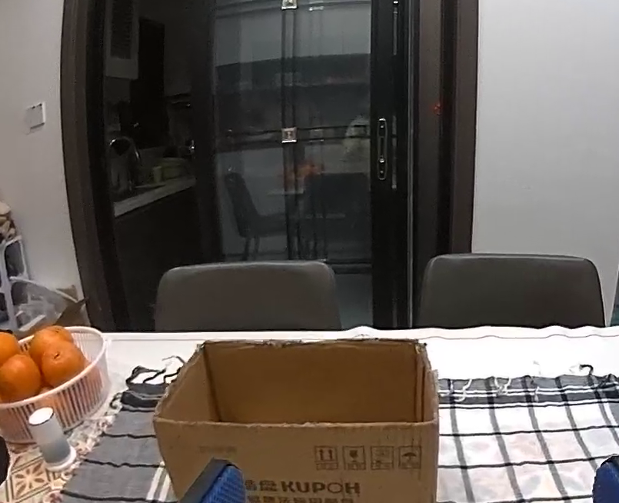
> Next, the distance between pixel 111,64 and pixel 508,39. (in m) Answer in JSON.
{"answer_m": 2.07}
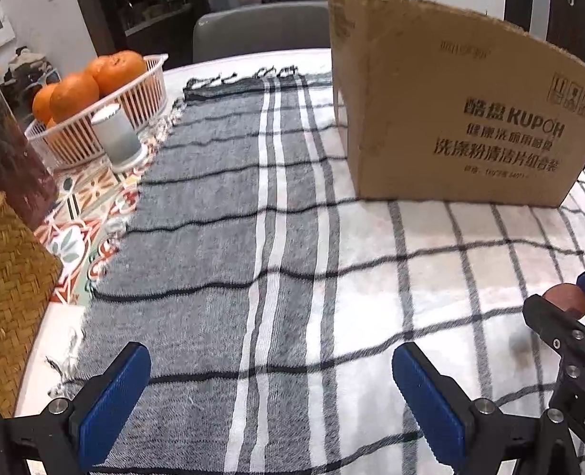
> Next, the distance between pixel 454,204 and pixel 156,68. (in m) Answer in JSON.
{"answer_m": 0.40}
